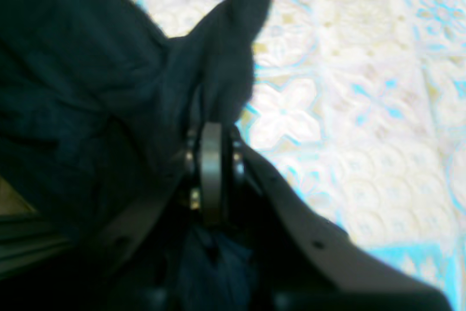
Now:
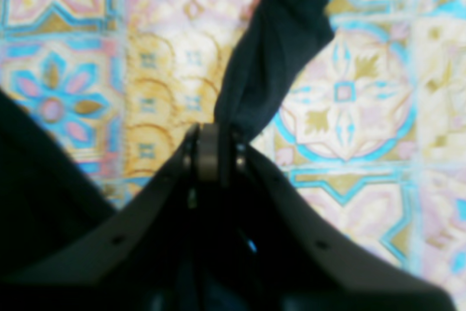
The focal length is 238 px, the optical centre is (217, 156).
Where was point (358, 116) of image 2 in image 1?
[279, 41]
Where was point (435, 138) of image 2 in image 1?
[325, 48]
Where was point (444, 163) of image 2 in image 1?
[333, 61]
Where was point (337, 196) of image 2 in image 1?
[272, 86]
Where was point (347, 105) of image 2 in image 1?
[271, 36]
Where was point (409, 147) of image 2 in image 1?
[311, 55]
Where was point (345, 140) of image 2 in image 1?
[273, 55]
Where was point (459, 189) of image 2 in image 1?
[345, 75]
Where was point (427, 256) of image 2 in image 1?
[331, 115]
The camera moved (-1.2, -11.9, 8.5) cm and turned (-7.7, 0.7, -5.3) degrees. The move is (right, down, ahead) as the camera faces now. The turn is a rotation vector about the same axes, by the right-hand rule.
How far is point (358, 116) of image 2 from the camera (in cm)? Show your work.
Match in image 1: (279, 41)
Lens distortion: small
Without the rotation = (279, 41) rotated by (7.7, -0.7, 5.3) degrees = (293, 6)
Parallax in y = 6 - 116 = -110 px
Pixels from centre = 6 - 156 = -150 px
Depth = (focal length * move down - pixels from centre * move ahead) / parallax = (238 * (-11.9) - (-150) * 8.5) / (-110) = (-2832.2 - (-1275)) / (-110) = -1557.2 / (-110) = 14.2 cm
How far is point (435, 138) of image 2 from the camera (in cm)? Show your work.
Match in image 1: (325, 48)
Lens distortion: small
Without the rotation = (325, 48) rotated by (7.7, -0.7, 5.3) degrees = (341, 19)
Parallax in y = 19 - 138 = -119 px
Pixels from centre = 19 - 156 = -137 px
Depth = (focal length * move down - pixels from centre * move ahead) / parallax = (238 * (-11.9) - (-137) * 8.5) / (-119) = (-2832.2 - (-1164.5)) / (-119) = -1667.7 / (-119) = 14.0 cm
